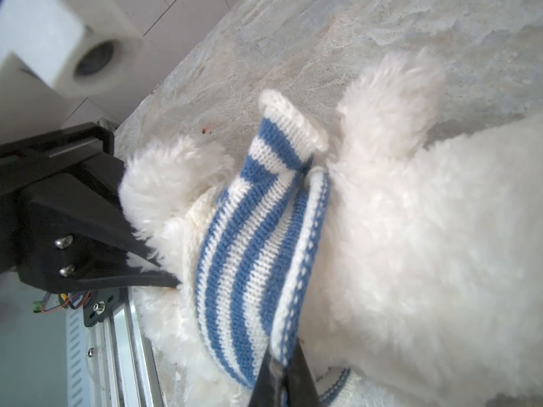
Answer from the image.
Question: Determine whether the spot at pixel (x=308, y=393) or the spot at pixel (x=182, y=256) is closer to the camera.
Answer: the spot at pixel (x=308, y=393)

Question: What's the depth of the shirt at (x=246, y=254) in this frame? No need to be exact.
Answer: 84mm

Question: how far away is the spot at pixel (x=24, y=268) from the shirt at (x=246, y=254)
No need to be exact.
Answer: 122mm

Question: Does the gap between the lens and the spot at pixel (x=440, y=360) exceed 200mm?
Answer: nope

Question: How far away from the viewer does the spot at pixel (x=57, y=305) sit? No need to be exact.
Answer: 340mm

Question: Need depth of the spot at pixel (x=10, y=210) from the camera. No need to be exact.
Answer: 97mm

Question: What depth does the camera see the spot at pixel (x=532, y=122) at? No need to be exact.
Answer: 77mm

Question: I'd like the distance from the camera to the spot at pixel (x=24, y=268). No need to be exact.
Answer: 119mm

